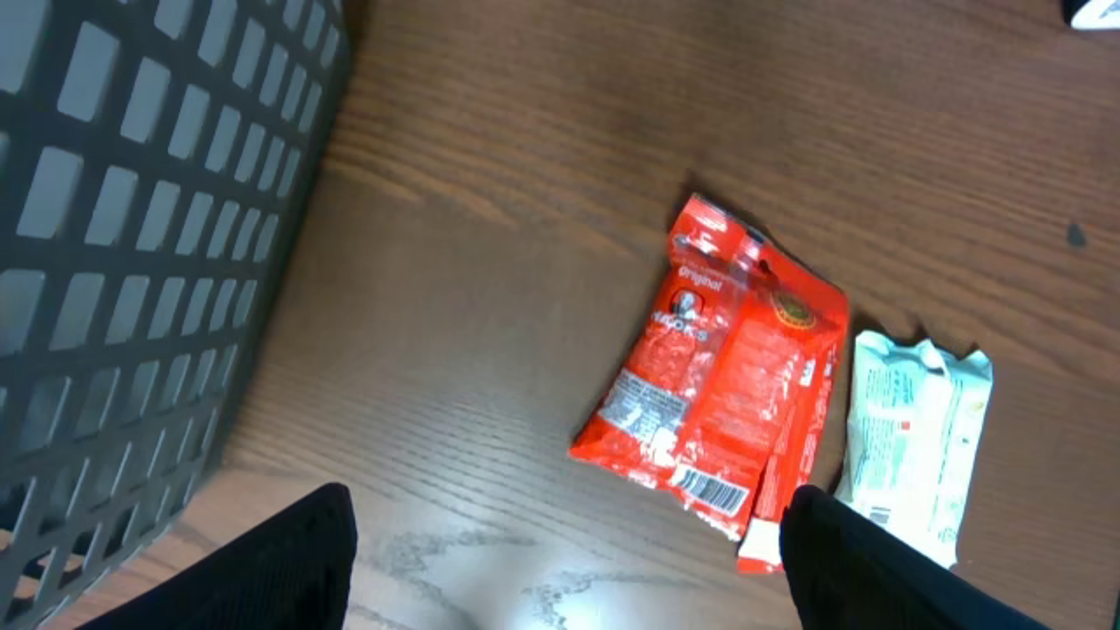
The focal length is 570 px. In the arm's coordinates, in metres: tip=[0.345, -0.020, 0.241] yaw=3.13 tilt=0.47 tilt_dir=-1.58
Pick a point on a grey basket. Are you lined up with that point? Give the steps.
Grey basket: pixel (168, 97)
Going straight down, the gripper lands at: (562, 379)
Error right in the image ≈ -0.133 m
Error up in the image ≈ 0.107 m
Image right, in the arm's axes = (cos(yaw), sin(yaw)) = (cos(3.13), sin(3.13)) = (-1.000, 0.012)
Image up, in the arm's axes = (-sin(yaw), cos(yaw)) = (-0.012, -1.000)
Move = error right * image right + error up * image up = -0.133 * (-1.000, 0.012) + 0.107 * (-0.012, -1.000) = (0.132, -0.109) m
New position = tip + move = (0.345, -0.020) + (0.132, -0.109) = (0.477, -0.129) m
Distance to move = sqrt(0.132^2 + (-0.109)^2) = 0.171 m
Lined up (within 0.02 m)? 0.171 >= 0.02, so no
